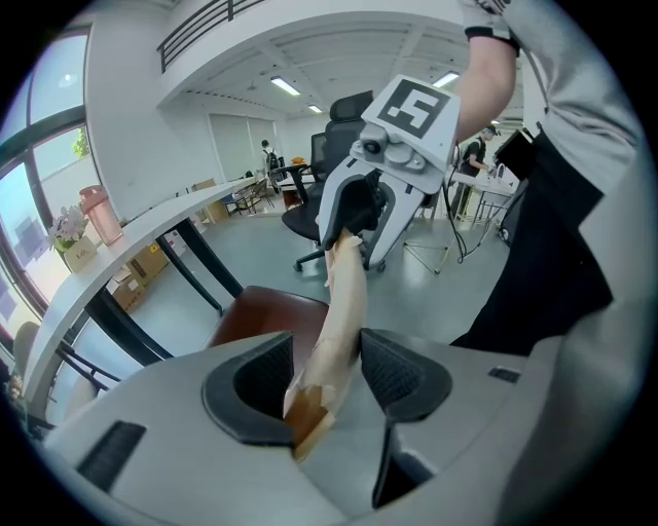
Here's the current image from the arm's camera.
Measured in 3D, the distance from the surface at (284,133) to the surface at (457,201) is 593.9 centimeters.
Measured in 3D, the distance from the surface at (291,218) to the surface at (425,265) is 106.1 centimeters.
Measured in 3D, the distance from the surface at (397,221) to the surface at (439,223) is 200.1 centimeters.
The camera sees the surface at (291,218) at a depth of 94.5 centimeters.
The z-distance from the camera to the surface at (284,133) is 469.8 centimeters.
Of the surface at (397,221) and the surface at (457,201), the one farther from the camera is the surface at (457,201).
